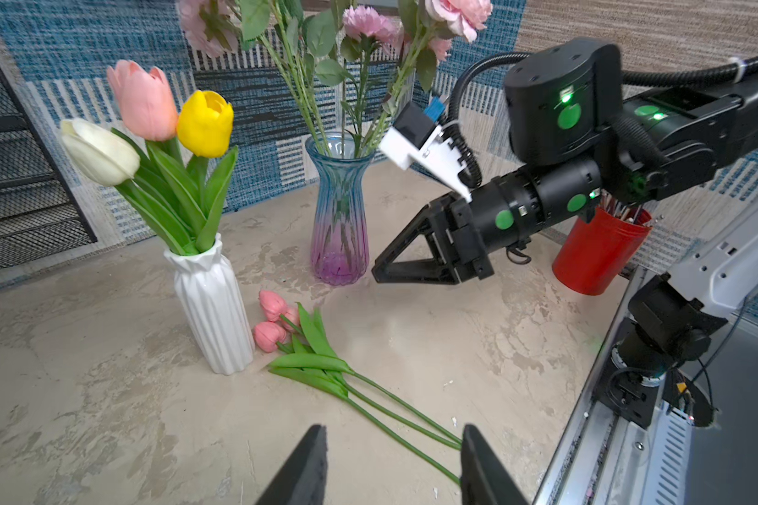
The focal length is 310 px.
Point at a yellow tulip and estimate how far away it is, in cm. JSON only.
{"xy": [204, 128], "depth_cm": 21.8}
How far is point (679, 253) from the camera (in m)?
0.645
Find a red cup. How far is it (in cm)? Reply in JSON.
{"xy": [601, 245], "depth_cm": 55.3}
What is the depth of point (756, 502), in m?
0.365
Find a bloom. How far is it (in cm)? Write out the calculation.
Location: (103, 155)
Edges: (84, 173), (107, 130)
Span in pixels = √((107 − 84)² + (173 − 130)²) = 49 px
Physical span ≈ 3.1 cm
Distance = focal length × physical span / span in pixels = 310 × 3.1 / 49 = 19.6 cm
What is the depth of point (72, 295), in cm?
47.3
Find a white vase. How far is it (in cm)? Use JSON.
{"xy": [207, 289], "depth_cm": 31.6}
